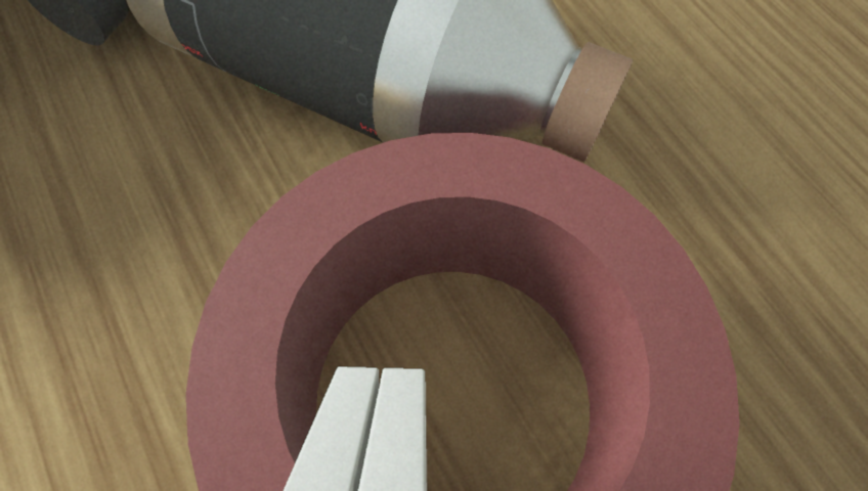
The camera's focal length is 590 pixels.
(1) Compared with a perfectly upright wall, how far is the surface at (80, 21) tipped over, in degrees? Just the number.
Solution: 0
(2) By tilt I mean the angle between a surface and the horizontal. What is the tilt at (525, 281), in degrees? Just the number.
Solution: 90
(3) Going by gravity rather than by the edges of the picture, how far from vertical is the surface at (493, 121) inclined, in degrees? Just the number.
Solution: 10
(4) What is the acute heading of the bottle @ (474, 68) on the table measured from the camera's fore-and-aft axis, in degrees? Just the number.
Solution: 64
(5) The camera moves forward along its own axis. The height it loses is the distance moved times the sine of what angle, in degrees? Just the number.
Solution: 66
